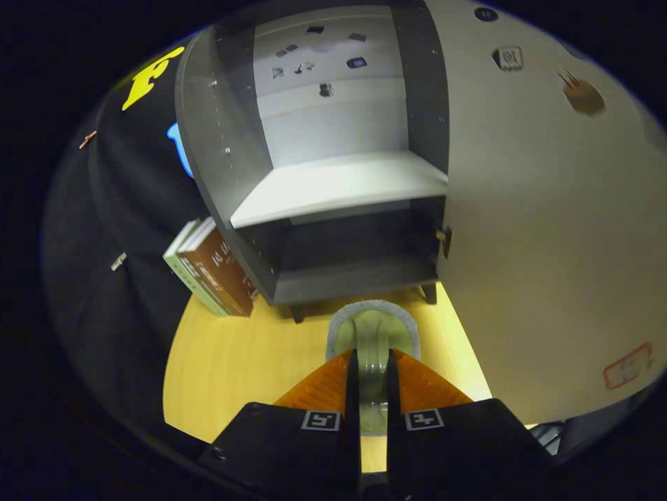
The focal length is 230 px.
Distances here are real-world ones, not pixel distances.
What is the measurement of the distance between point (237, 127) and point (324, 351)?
54.9cm

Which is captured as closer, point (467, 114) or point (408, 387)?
point (408, 387)

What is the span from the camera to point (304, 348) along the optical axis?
469 mm

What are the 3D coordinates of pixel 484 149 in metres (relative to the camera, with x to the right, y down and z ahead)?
(0.155, -0.130, 0.183)

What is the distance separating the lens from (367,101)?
428mm

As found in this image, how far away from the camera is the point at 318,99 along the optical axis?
427mm

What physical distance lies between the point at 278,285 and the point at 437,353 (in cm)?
37.5

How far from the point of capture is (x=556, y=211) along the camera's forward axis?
10.9cm

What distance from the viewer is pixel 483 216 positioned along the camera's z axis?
0.727 ft

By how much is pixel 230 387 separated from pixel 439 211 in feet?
2.072

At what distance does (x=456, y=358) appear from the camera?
368mm

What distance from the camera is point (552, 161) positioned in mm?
98

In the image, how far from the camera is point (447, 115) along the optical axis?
0.816 feet

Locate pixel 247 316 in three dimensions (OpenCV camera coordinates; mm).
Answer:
(-241, 201, 570)

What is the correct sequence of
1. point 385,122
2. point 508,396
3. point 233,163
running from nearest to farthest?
point 508,396, point 233,163, point 385,122

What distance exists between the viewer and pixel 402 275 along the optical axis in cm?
43.3

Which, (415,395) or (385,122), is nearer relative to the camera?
(415,395)

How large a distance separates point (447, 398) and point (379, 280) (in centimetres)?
36.3

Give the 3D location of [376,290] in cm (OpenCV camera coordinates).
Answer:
(8.0, 8.8, 42.4)

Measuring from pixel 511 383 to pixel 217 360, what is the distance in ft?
2.050

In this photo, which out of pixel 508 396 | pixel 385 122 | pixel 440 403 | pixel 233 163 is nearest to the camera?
pixel 440 403

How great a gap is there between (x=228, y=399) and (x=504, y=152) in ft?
2.294

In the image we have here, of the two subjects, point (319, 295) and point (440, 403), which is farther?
point (319, 295)
